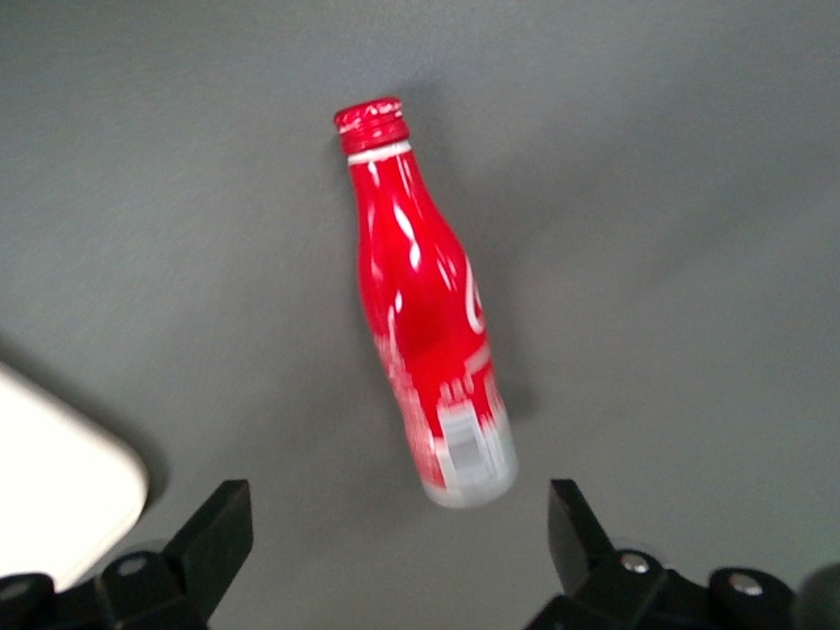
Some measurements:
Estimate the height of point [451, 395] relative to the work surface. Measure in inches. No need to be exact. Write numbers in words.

Two inches

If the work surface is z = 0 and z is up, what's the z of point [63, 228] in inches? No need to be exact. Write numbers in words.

Zero inches

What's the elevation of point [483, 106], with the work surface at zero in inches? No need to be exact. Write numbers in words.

Zero inches

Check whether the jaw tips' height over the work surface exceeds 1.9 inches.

Yes

